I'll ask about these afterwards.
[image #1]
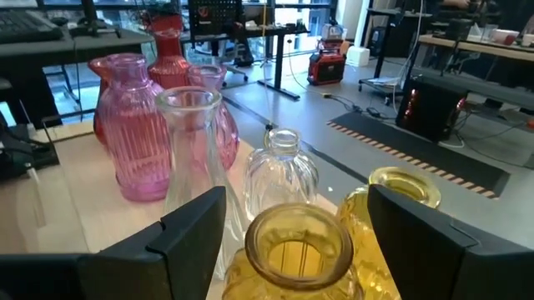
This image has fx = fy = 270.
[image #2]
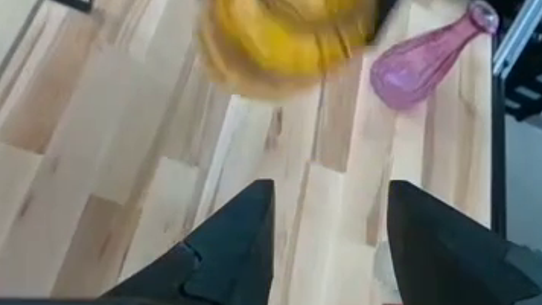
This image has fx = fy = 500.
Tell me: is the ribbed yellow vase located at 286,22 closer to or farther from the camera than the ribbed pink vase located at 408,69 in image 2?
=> Closer
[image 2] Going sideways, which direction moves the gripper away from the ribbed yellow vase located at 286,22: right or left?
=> Right
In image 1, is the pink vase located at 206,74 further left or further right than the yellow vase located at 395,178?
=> Left
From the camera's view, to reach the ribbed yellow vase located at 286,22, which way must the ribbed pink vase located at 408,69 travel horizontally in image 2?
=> Left
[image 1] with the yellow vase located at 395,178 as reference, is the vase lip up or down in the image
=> Down
